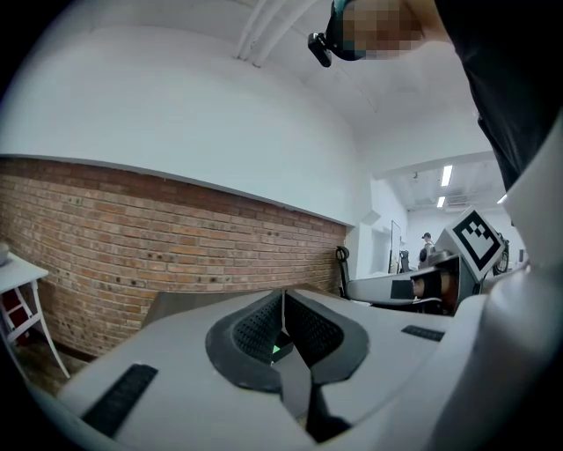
**Question:** Say which is nearer to the lens: the spot at (200, 124) or the spot at (358, 191).
**Answer:** spot at (200, 124)

**Question:** What's the camera depth reading for the spot at (301, 275), in cm? Leave out the unit.
**Answer:** 118

**Question:** Estimate how far from the lens the spot at (339, 232) is. Measure in cm. Leave out the unit.
**Answer:** 156

